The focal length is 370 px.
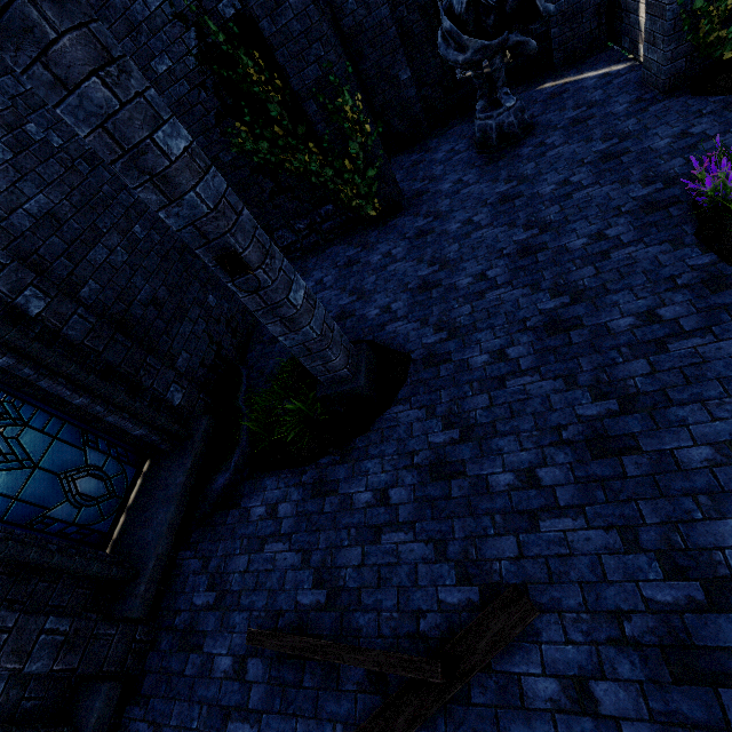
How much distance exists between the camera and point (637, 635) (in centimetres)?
249

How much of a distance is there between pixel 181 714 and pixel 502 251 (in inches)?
261

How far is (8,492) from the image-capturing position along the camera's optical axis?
3791 millimetres

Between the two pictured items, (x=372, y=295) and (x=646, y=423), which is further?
(x=372, y=295)

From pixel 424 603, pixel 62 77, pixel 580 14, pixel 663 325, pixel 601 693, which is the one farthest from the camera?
pixel 580 14

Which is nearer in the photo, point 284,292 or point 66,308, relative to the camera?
point 284,292

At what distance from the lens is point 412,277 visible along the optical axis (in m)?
6.04

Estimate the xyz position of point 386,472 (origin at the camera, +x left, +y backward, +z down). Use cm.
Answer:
(-23, -412, 120)

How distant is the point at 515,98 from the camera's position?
22.0ft

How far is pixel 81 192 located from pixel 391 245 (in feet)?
15.6

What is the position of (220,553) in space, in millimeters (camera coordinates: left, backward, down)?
(1804, -4527, 2313)

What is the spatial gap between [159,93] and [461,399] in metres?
7.27

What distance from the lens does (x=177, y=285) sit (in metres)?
5.97

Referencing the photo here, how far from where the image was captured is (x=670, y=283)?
3.88 meters

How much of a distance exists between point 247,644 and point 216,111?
7990 mm

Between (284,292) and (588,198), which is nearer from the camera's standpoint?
(284,292)

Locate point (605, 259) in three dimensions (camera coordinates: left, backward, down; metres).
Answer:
(-2.92, -4.46, -1.30)

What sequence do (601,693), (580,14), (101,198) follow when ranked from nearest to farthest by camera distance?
(601,693)
(101,198)
(580,14)

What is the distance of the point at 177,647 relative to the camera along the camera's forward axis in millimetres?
4031

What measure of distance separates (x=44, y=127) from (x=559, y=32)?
9364 mm

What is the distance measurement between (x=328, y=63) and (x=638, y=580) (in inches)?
291

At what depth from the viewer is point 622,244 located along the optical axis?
4469mm

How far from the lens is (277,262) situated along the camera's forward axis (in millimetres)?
3568
